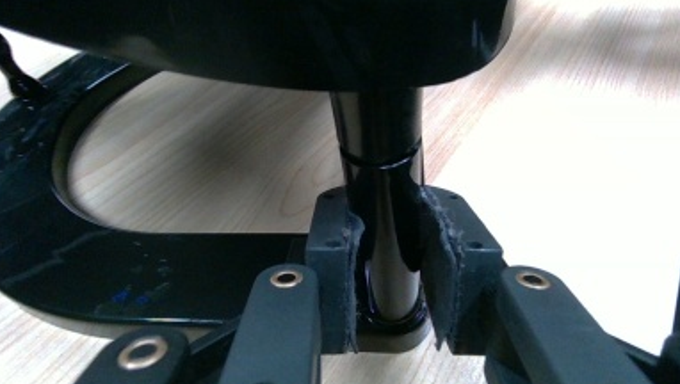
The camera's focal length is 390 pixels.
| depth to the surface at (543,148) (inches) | 7.1 |
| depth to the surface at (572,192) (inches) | 6.3 |
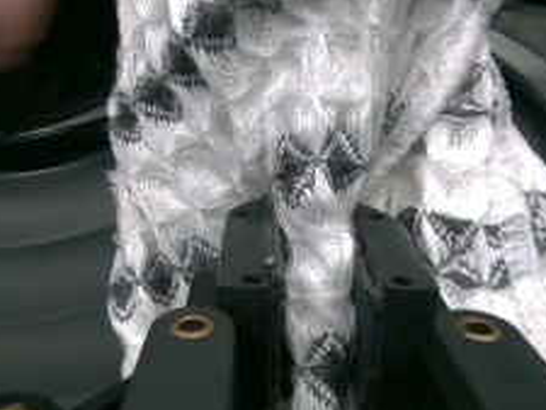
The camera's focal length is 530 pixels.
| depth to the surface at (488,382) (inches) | 2.4 |
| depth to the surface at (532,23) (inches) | 56.2 |
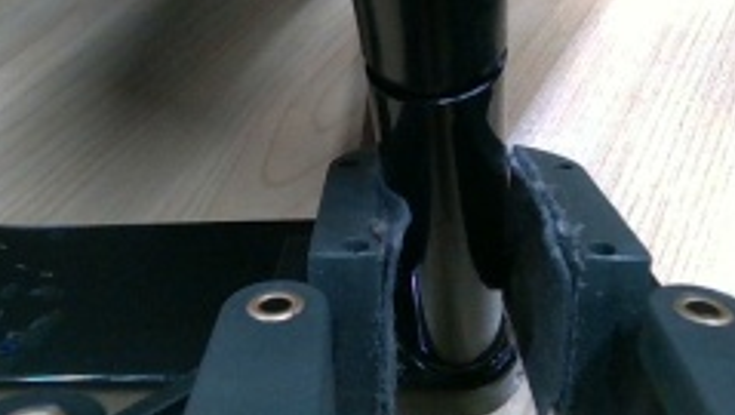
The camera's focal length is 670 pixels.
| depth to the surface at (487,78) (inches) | 3.0 |
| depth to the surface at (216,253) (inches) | 5.1 |
